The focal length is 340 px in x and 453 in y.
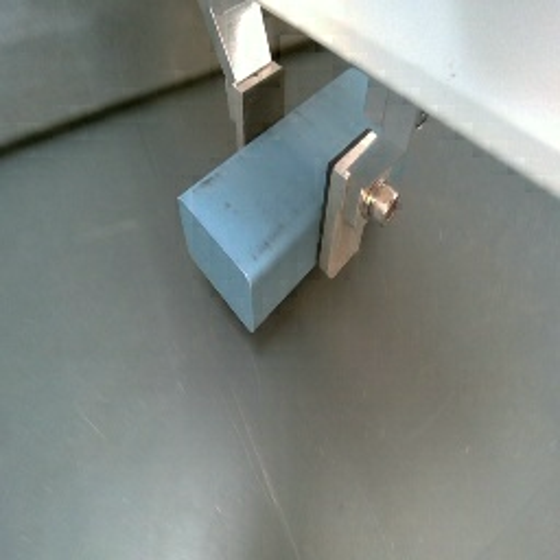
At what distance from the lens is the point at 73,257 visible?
0.534 ft

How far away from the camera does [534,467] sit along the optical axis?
0.125 m

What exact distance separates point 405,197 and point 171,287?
126 mm

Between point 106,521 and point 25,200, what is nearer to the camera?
point 106,521

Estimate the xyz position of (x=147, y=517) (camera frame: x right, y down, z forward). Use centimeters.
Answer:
(-4.3, 6.0, 11.5)

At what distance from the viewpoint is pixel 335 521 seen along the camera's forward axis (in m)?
0.116

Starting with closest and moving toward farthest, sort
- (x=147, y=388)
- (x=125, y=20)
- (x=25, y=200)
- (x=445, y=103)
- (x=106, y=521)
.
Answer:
(x=445, y=103)
(x=106, y=521)
(x=147, y=388)
(x=25, y=200)
(x=125, y=20)

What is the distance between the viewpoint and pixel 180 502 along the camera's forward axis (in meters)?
0.117

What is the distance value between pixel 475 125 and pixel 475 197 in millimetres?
145

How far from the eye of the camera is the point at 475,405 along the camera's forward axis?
0.441ft

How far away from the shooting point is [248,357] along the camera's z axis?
0.142m

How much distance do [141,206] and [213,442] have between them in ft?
0.334

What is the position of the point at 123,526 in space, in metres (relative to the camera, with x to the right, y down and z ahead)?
(-0.050, 0.061, 0.114)

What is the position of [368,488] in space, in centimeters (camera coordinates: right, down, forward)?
(3.4, 5.5, 12.0)

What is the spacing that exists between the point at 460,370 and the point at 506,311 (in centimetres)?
3.6

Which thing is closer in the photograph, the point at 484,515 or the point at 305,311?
the point at 484,515

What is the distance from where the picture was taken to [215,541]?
0.369 ft

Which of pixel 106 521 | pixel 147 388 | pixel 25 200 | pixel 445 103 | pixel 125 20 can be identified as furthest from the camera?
pixel 125 20

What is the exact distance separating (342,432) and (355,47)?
98 mm

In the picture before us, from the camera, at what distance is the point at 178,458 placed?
0.407 feet

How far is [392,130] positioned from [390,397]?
76 mm

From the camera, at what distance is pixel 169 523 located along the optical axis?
0.376 feet

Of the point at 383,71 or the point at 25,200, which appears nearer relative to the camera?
the point at 383,71
